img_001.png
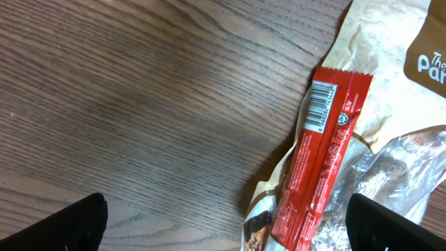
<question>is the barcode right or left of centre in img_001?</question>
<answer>right</answer>
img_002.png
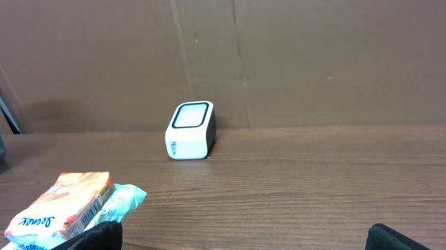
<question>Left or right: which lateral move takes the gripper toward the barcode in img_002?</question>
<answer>left</answer>
